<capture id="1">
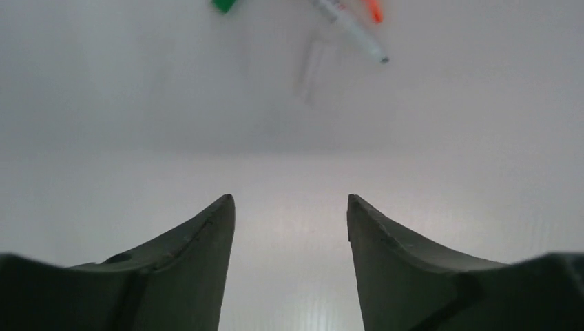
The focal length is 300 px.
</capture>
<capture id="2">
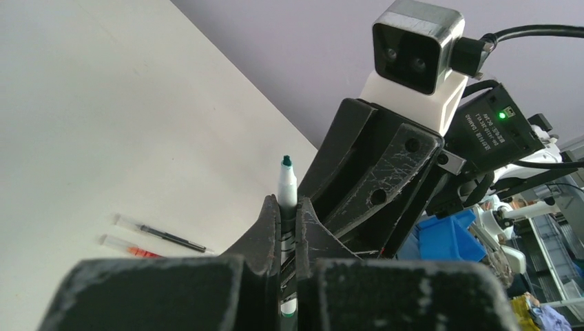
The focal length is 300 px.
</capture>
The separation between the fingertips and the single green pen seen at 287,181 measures 1.2 inches.
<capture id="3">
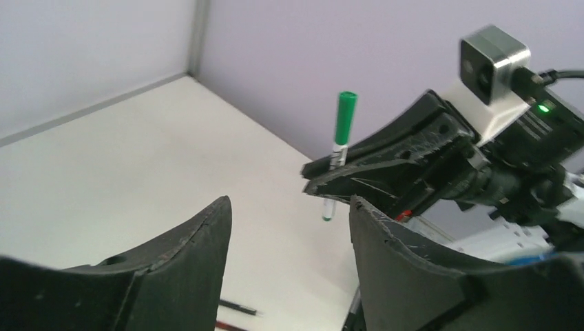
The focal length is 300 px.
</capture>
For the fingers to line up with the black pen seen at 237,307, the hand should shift 3.7 inches to the left.
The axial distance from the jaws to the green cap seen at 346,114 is 2.9 inches.
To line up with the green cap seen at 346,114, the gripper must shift right.
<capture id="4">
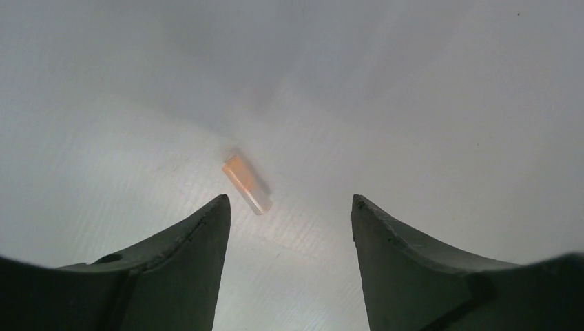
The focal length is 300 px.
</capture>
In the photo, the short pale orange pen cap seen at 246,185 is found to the left of the gripper.
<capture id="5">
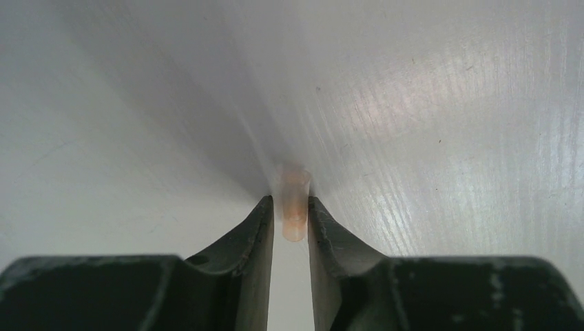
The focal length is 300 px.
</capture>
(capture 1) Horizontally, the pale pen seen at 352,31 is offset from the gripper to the right.
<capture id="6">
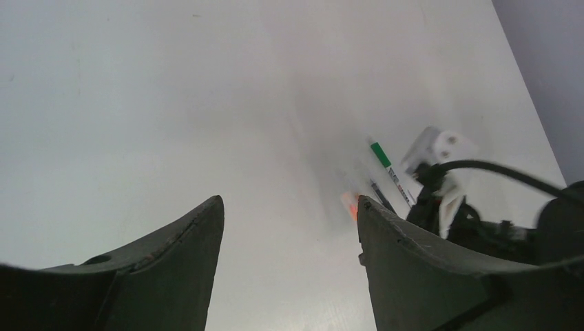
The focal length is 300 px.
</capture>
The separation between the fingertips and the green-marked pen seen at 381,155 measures 13.0 inches.
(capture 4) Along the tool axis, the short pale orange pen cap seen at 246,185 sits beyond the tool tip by 1.3 inches.
